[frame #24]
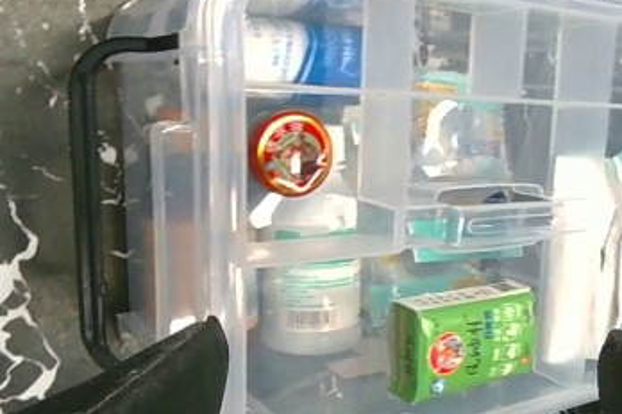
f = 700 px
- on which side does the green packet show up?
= right
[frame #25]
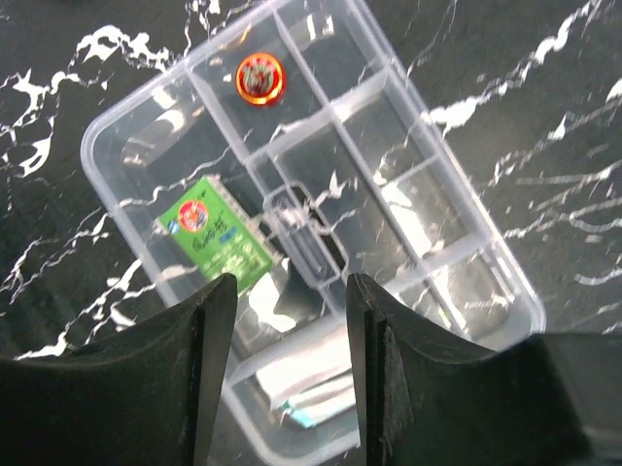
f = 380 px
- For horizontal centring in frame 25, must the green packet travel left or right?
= right
